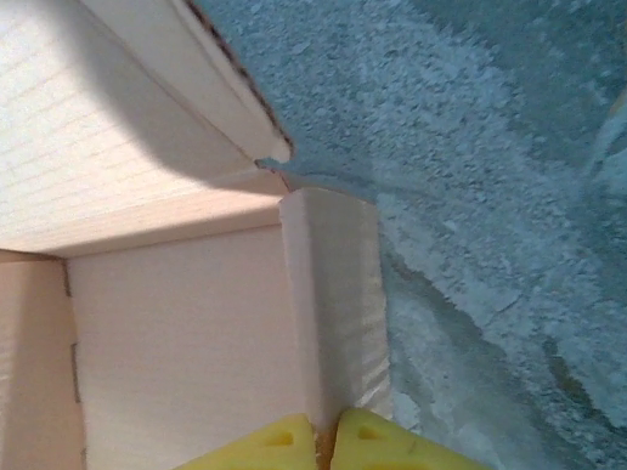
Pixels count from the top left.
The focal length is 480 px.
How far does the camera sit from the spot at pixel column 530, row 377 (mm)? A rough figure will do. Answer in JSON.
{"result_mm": 101}

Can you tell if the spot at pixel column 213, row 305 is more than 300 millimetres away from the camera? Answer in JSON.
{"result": false}

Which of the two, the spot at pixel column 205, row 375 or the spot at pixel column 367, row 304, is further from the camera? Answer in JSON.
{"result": "spot at pixel column 205, row 375"}

